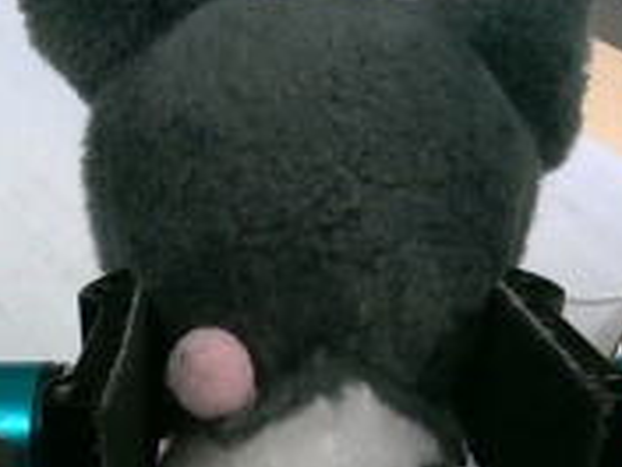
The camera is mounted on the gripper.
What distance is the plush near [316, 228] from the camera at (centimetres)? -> 7.8
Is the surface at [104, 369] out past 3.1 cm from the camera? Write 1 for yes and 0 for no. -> 1
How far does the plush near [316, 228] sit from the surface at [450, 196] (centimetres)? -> 1.5
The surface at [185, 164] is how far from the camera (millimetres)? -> 81
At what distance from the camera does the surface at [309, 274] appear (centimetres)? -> 7.9
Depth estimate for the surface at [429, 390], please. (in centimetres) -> 8.7
